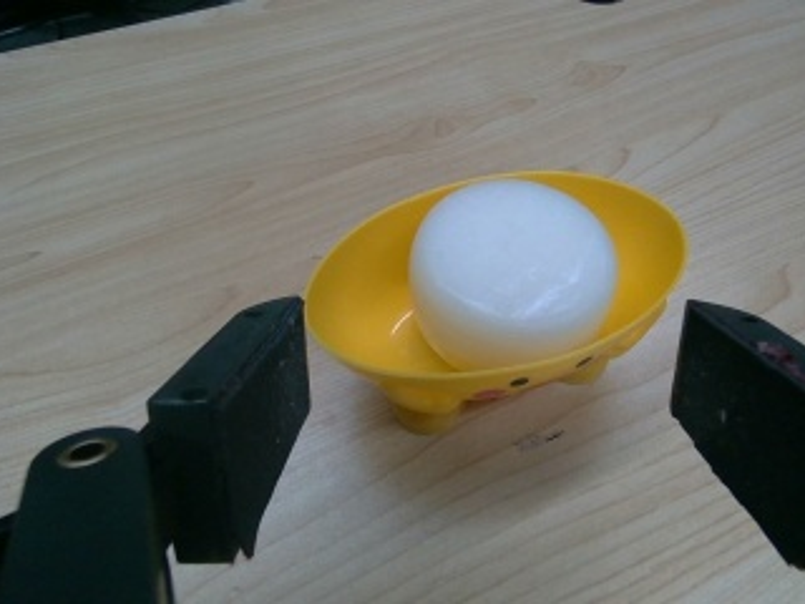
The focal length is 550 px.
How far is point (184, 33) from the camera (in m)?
0.347
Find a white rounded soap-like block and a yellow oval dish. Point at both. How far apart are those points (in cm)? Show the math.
White rounded soap-like block: pixel (514, 270), depth ≈ 16.1 cm
Yellow oval dish: pixel (363, 295), depth ≈ 18.7 cm
Difference across the image ≈ 4.9 cm
Depth difference = 18.7 − 16.1 = 2.6 cm
Total distance = √(difference across the image² + depth difference²) = √(4.9² + 2.6²) = 5.5 cm
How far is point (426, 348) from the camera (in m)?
0.189
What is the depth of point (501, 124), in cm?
30.1
